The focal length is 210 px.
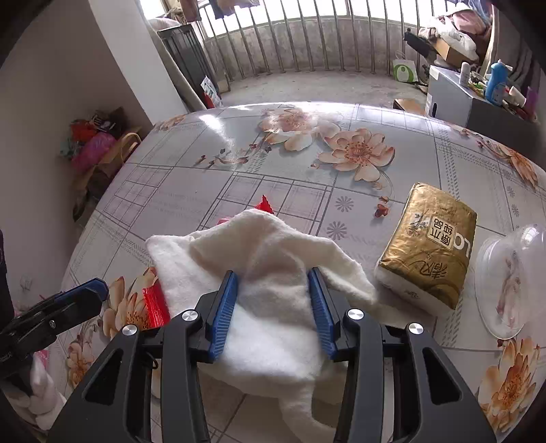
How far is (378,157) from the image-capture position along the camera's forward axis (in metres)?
0.170

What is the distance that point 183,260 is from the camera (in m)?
0.121

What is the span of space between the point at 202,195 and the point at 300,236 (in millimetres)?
123

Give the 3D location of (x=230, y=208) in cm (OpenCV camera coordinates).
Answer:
(-3.5, -1.4, 17.9)

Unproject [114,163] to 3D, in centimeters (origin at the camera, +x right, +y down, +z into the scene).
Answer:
(-76.5, -29.9, 78.1)

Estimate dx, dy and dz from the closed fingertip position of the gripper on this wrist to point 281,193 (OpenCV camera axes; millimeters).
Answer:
(7, -63, 46)

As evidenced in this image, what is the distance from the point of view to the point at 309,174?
0.583 ft

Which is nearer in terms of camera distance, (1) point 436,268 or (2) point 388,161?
(1) point 436,268

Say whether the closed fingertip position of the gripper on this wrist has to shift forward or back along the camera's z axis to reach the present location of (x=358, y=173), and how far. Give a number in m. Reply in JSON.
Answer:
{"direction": "forward", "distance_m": 0.037}

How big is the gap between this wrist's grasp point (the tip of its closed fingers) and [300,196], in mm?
75

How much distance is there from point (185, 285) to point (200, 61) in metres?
1.678

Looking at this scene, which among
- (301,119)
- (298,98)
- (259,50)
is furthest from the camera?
(259,50)

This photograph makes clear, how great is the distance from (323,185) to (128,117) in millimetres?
1226

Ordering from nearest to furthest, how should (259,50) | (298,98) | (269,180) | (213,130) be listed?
1. (269,180)
2. (213,130)
3. (298,98)
4. (259,50)

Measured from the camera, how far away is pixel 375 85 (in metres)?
1.249

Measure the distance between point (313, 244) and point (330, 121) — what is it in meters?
0.165

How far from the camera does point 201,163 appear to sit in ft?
0.750

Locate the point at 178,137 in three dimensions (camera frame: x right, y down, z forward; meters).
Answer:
(-0.148, -0.139, 0.291)

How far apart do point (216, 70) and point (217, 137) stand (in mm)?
2229

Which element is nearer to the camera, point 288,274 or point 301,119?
point 288,274

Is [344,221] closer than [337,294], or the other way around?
[337,294]

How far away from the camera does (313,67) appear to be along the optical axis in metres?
1.603

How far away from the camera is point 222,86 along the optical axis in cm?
161.9

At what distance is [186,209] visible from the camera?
19.4 cm

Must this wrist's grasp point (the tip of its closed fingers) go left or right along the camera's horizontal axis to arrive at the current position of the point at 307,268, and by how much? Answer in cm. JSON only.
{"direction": "right", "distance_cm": 1.9}

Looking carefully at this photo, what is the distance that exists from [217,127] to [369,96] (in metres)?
1.403

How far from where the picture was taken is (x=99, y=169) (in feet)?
2.565
